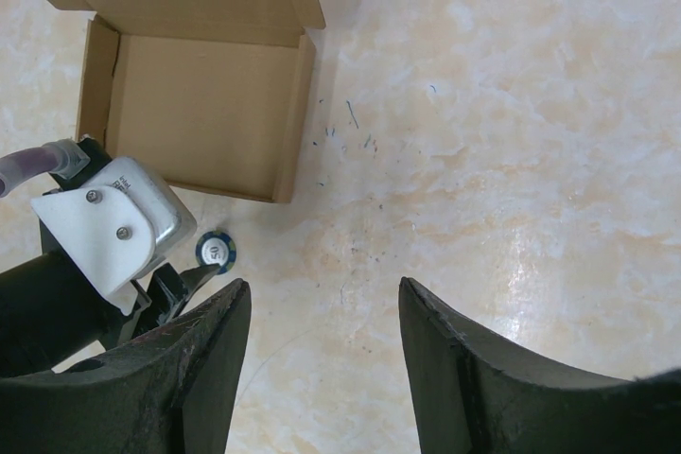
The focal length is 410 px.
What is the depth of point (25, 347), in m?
0.167
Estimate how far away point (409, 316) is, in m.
0.131
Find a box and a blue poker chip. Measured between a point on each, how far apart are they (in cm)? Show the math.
Box: pixel (197, 76), depth ≈ 36.4 cm
Blue poker chip: pixel (216, 251), depth ≈ 36.5 cm
Offset in the image plane ≈ 15.8 cm
Depth offset = 36.5 - 36.4 = 0.1 cm
Total distance = √(offset in the image plane² + depth offset²) = √(15.8² + 0.1²) = 15.8 cm
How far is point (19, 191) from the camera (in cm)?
41.9
